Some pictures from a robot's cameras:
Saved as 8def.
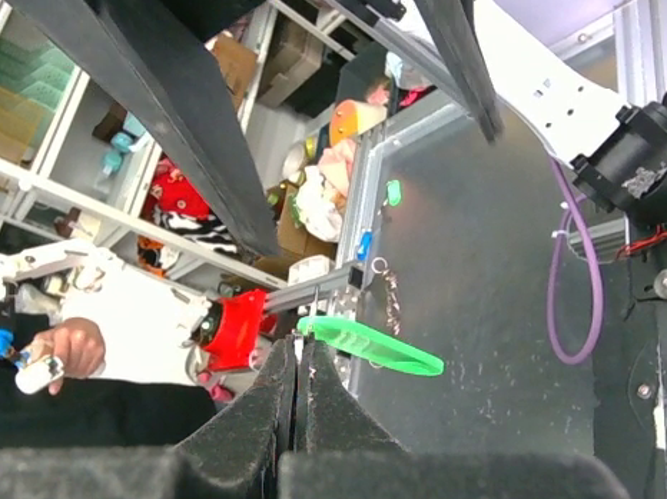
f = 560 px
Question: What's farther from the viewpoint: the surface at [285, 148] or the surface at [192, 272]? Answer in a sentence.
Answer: For the surface at [285, 148] versus the surface at [192, 272], the deeper object is the surface at [285, 148].

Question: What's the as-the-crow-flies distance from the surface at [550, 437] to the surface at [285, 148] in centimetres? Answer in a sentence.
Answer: The straight-line distance between the surface at [550, 437] and the surface at [285, 148] is 241.1 cm.

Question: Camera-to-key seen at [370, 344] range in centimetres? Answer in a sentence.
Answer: From the viewpoint of this photo, the key seen at [370, 344] is 16.1 cm away.

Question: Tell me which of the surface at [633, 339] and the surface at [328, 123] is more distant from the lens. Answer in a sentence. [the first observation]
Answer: Of the surface at [633, 339] and the surface at [328, 123], the one farther from the camera is the surface at [328, 123].

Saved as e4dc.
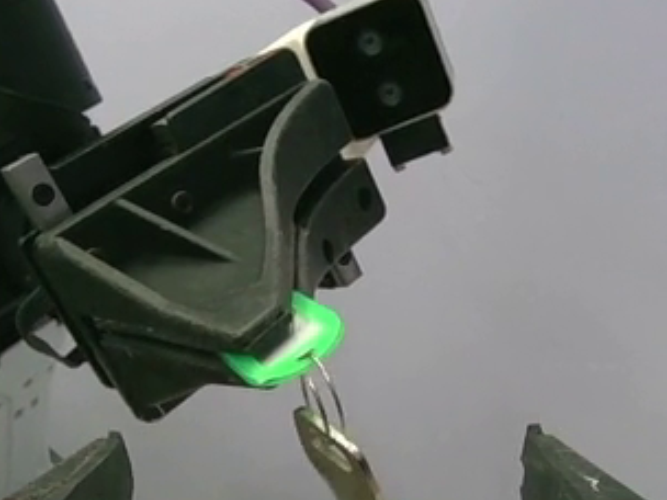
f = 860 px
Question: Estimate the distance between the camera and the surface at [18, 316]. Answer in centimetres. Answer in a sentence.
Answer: The camera sees the surface at [18, 316] at a depth of 37.0 cm.

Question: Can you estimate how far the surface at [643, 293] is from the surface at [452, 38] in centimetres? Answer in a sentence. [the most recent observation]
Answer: The actual distance between the surface at [452, 38] and the surface at [643, 293] is close to 24.4 cm.

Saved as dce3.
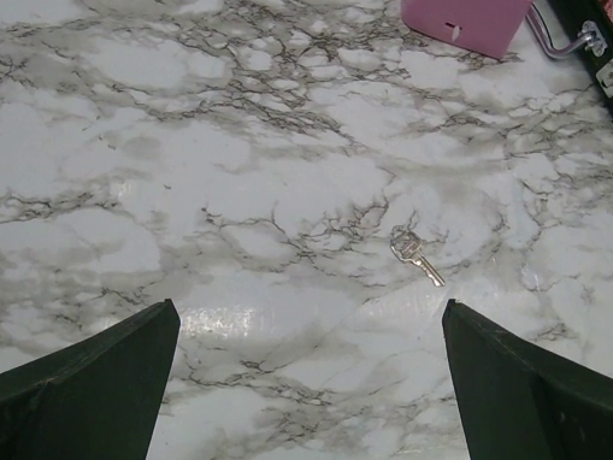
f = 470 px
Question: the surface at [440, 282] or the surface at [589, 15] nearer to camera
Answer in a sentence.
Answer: Out of the surface at [440, 282] and the surface at [589, 15], closest to the camera is the surface at [440, 282].

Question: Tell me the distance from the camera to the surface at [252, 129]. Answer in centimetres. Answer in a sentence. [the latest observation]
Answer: The surface at [252, 129] has a depth from the camera of 39.8 cm.

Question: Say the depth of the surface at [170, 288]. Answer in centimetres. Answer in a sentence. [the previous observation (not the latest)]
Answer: The camera is separated from the surface at [170, 288] by 20.2 cm.

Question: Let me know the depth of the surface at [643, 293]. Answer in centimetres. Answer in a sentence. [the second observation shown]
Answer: Looking through the camera, the surface at [643, 293] is about 66.9 cm away.

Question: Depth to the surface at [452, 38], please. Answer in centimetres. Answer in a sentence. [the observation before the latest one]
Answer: The camera sees the surface at [452, 38] at a depth of 64.4 cm.

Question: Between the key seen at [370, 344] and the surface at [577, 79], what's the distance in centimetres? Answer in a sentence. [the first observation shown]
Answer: The vector from the key seen at [370, 344] to the surface at [577, 79] has a length of 38.9 cm.

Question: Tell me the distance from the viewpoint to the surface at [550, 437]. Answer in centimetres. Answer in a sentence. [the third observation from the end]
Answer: The surface at [550, 437] lies at roughly 54.9 cm from the camera.

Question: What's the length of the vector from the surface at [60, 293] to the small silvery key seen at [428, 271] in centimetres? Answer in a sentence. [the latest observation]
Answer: A string stretched from the surface at [60, 293] to the small silvery key seen at [428, 271] would measure 27.4 cm.

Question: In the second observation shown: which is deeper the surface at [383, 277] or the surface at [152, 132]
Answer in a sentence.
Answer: Of the surface at [383, 277] and the surface at [152, 132], the one farther from the camera is the surface at [383, 277].

